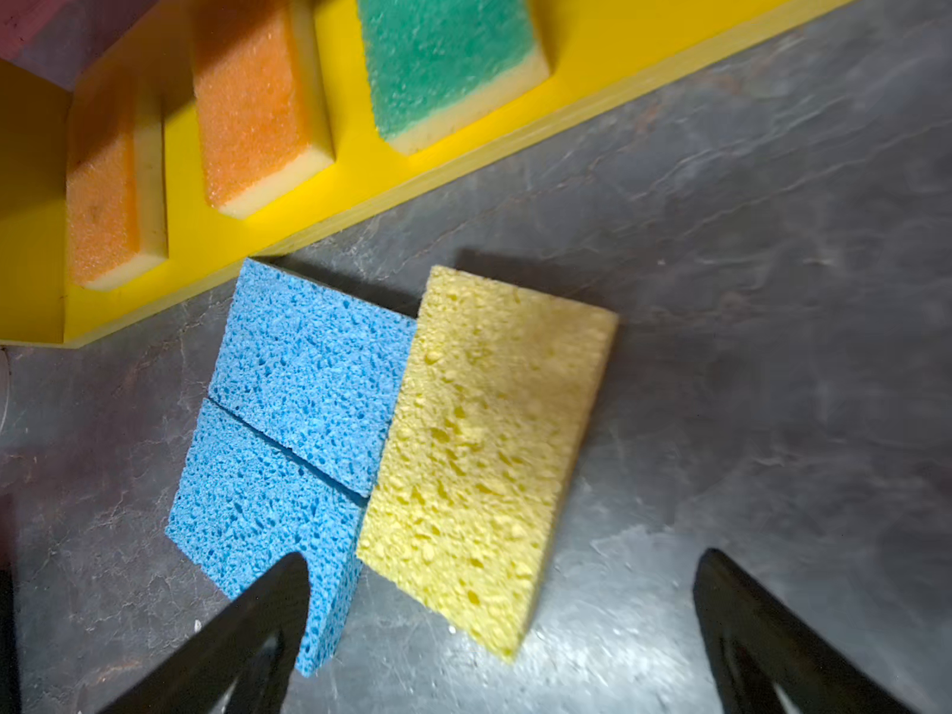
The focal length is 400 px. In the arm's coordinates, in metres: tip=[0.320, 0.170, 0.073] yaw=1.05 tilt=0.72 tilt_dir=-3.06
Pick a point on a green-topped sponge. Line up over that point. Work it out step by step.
Green-topped sponge: pixel (445, 60)
Where the gripper would land: (556, 518)
Offset right in the image ≈ -0.031 m
Offset up in the image ≈ 0.155 m
Image right, in the arm's axes = (cos(yaw), sin(yaw)) = (cos(1.05), sin(1.05)) = (0.498, 0.867)
Image up, in the arm's axes = (-sin(yaw), cos(yaw)) = (-0.867, 0.498)
Move = offset right × image right + offset up × image up = -0.031 × (0.498, 0.867) + 0.155 × (-0.867, 0.498) = (-0.150, 0.050) m
Goal = tip + move = (0.320, 0.170) + (-0.150, 0.050) = (0.170, 0.220) m
Distance to move = √((-0.150)² + 0.050²) = 0.158 m
Lined up before moving (within 0.02 m)? 0.158 ≥ 0.02, so no
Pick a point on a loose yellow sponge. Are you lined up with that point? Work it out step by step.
Loose yellow sponge: pixel (484, 456)
Where the gripper would land: (556, 518)
Offset right in the image ≈ -0.028 m
Offset up in the image ≈ 0.019 m
Image right, in the arm's axes = (cos(yaw), sin(yaw)) = (cos(1.05), sin(1.05)) = (0.498, 0.867)
Image up, in the arm's axes = (-sin(yaw), cos(yaw)) = (-0.867, 0.498)
Move = offset right × image right + offset up × image up = -0.028 × (0.498, 0.867) + 0.019 × (-0.867, 0.498) = (-0.030, -0.015) m
Goal = tip + move = (0.320, 0.170) + (-0.030, -0.015) = (0.290, 0.155) m
Distance to move = √((-0.030)² + (-0.015)²) = 0.034 m
Lined up (within 0.02 m)? 0.034 ≥ 0.02, so no
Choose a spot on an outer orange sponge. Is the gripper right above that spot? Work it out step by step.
Outer orange sponge: pixel (103, 197)
Where the gripper would land: (556, 518)
Offset right in the image ≈ -0.272 m
Offset up in the image ≈ 0.153 m
Image right, in the arm's axes = (cos(yaw), sin(yaw)) = (cos(1.05), sin(1.05)) = (0.498, 0.867)
Image up, in the arm's axes = (-sin(yaw), cos(yaw)) = (-0.867, 0.498)
Move = offset right × image right + offset up × image up = -0.272 × (0.498, 0.867) + 0.153 × (-0.867, 0.498) = (-0.268, -0.160) m
Goal = tip + move = (0.320, 0.170) + (-0.268, -0.160) = (0.052, 0.010) m
Distance to move = √((-0.268)² + (-0.160)²) = 0.312 m
Lined up (within 0.02 m)? 0.312 ≥ 0.02, so no
